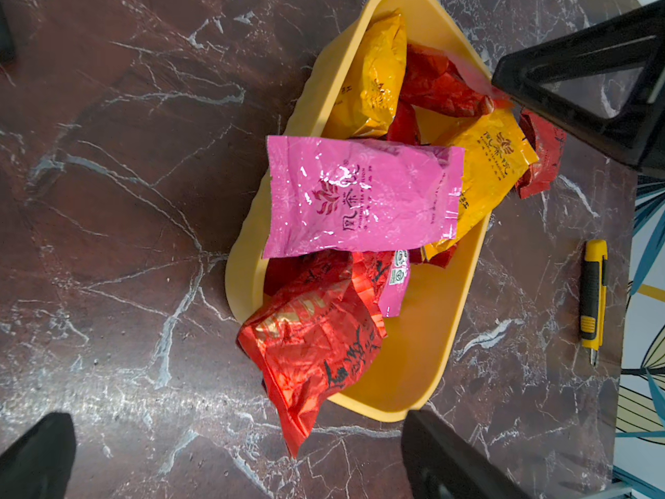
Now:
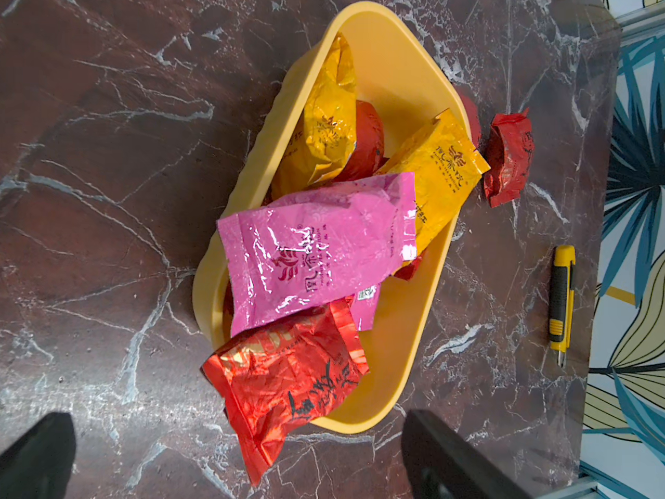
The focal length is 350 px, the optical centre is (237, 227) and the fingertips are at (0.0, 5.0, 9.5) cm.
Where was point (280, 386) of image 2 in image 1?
[316, 355]
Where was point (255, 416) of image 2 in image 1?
[291, 387]
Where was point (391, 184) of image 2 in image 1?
[440, 152]
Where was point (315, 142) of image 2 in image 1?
[368, 98]
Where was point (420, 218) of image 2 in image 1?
[462, 203]
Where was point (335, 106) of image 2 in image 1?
[387, 74]
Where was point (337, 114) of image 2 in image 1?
[387, 82]
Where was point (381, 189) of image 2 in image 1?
[430, 151]
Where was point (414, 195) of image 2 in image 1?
[460, 173]
